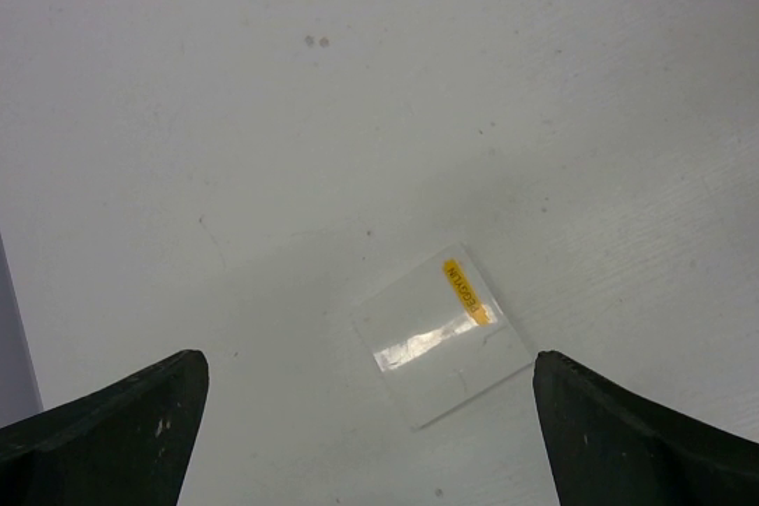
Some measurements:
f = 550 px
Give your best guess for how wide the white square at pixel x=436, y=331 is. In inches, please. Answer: 2.9 inches
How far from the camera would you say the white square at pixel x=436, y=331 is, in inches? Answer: 12.0 inches
